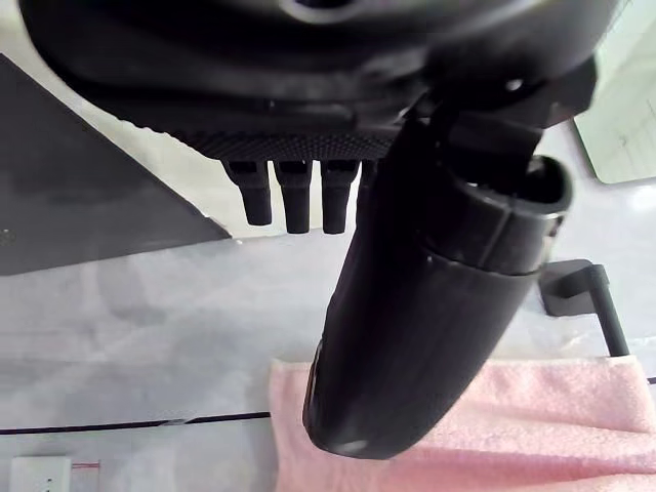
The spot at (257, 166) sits 13 centimeters from the camera.
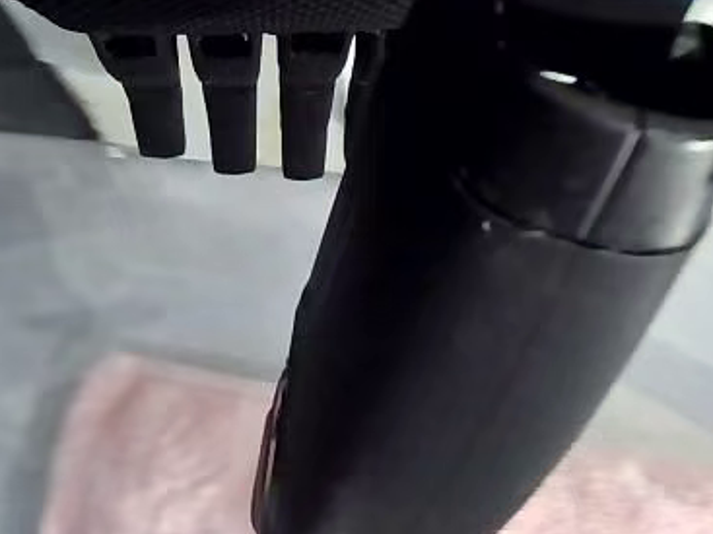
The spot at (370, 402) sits 6 centimeters from the camera.
